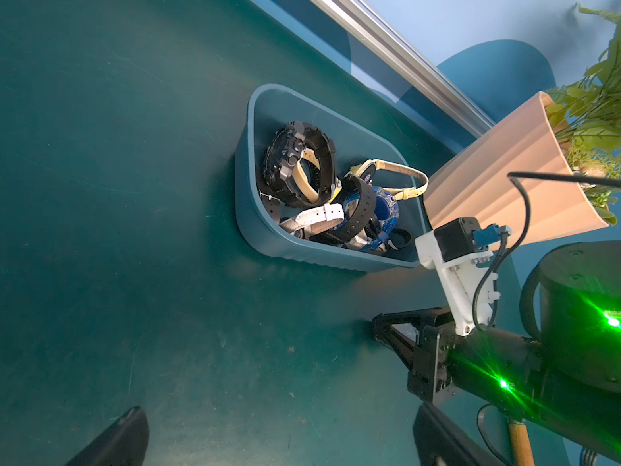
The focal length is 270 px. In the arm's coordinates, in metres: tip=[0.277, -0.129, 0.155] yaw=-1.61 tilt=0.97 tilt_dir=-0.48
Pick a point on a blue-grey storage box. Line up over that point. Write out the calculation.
Blue-grey storage box: pixel (276, 106)
Where the gripper would land: (186, 379)
Error right in the picture ≈ 0.046 m
Error up in the picture ≈ 0.239 m
Picture right, in the arm's axes = (cos(yaw), sin(yaw)) = (cos(-1.61), sin(-1.61)) = (-0.039, -0.999)
Picture up, in the arm's axes = (-sin(yaw), cos(yaw)) = (0.999, -0.039)
Move = error right × picture right + error up × picture up = 0.046 × (-0.039, -0.999) + 0.239 × (0.999, -0.039) = (0.237, -0.055) m
Goal = tip + move = (0.277, -0.129) + (0.237, -0.055) = (0.514, -0.184) m
Distance to move = √(0.237² + (-0.055)²) = 0.243 m
Lined up to begin with (within 0.02 m)? 0.243 ≥ 0.02, so no
